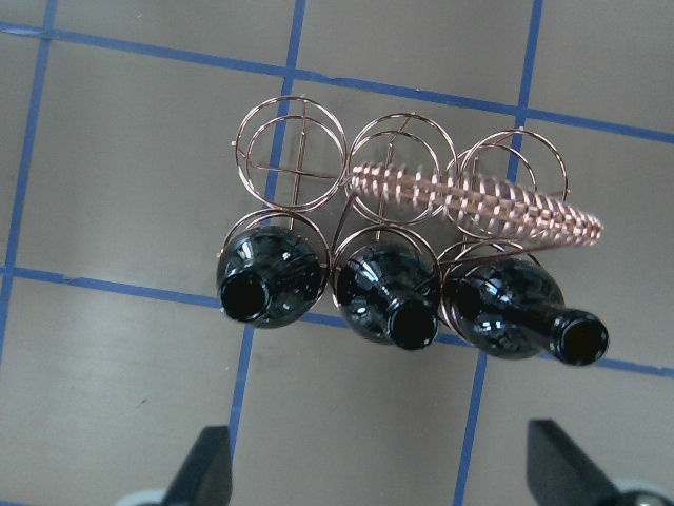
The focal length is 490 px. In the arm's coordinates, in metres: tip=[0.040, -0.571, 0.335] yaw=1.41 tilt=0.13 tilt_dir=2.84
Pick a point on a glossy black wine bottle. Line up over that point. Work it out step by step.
Glossy black wine bottle: at (270, 271)
Going straight down, the gripper lands at: (347, 322)
Gap right in the picture: about -0.046 m
Gap up in the picture: about 0.053 m
Picture right, in the arm's axes = (cos(yaw), sin(yaw)) = (cos(1.41), sin(1.41)) = (0.160, 0.987)
Picture up, in the arm's axes = (-sin(yaw), cos(yaw)) = (-0.987, 0.160)
Move = gap right * picture right + gap up * picture up = -0.046 * (0.160, 0.987) + 0.053 * (-0.987, 0.160) = (-0.060, -0.037) m
Target = tip + move = (0.040, -0.571) + (-0.060, -0.037) = (-0.020, -0.608) m
Length of the move = sqrt((-0.060)^2 + (-0.037)^2) = 0.070 m
Lined up before the move (within 0.02 m)? 0.070 >= 0.02, so no
